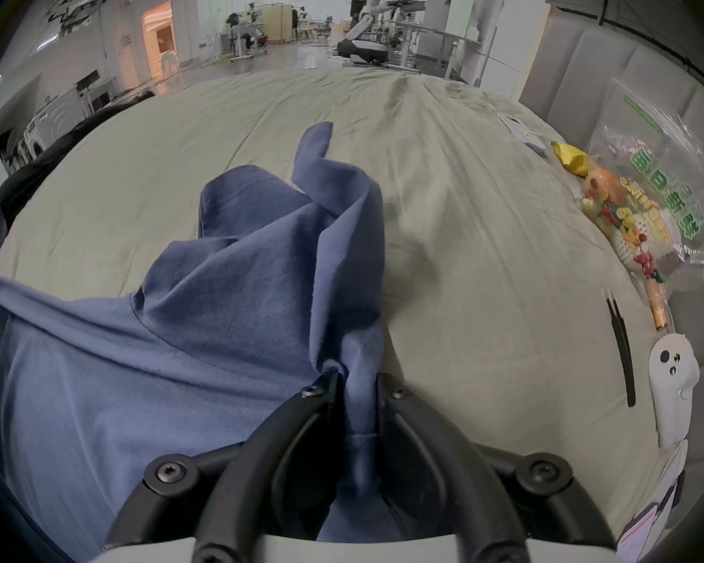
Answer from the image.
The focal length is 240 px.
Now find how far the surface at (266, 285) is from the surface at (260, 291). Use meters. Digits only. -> 0.004
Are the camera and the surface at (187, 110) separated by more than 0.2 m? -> Yep.
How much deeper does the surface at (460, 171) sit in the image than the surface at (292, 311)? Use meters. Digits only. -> 0.099
